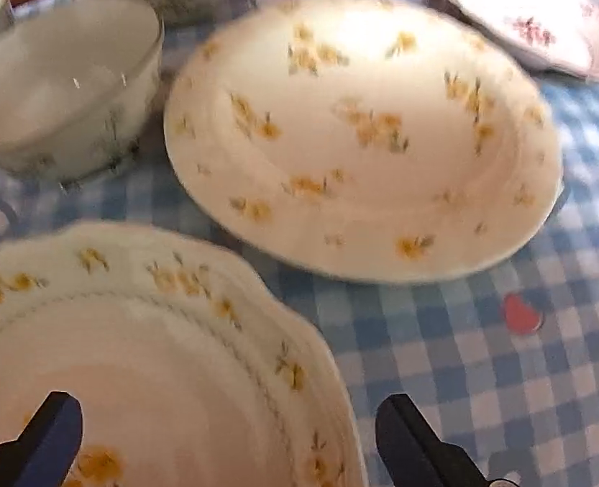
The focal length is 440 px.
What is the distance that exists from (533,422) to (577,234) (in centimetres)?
10.8

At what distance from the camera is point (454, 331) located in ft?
0.612

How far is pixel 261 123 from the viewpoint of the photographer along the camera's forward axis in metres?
0.233

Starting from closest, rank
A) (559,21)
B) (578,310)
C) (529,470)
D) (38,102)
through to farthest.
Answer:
(529,470) → (578,310) → (38,102) → (559,21)

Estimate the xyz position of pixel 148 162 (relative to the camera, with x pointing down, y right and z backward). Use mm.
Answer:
(-47, -83, -236)

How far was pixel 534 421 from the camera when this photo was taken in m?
0.165

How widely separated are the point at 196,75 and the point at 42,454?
0.203 metres

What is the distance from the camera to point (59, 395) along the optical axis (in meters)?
0.092

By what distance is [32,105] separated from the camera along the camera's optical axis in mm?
216

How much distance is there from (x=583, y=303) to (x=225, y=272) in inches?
7.04

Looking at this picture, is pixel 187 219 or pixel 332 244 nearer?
pixel 332 244

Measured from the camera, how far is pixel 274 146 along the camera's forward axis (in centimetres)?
22.6

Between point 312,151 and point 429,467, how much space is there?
0.573 ft

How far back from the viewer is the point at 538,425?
0.164m

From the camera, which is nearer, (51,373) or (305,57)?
(51,373)

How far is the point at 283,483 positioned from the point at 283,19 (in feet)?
0.824

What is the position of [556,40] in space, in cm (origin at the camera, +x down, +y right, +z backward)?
(-17.1, 22.2, -29.8)

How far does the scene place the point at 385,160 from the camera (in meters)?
0.225

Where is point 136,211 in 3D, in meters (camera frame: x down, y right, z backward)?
(-0.018, -0.084, -0.219)

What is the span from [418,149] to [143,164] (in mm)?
151

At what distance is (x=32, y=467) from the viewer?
68 millimetres

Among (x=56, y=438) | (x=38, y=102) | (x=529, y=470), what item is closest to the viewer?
(x=56, y=438)

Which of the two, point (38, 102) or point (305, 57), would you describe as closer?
point (38, 102)
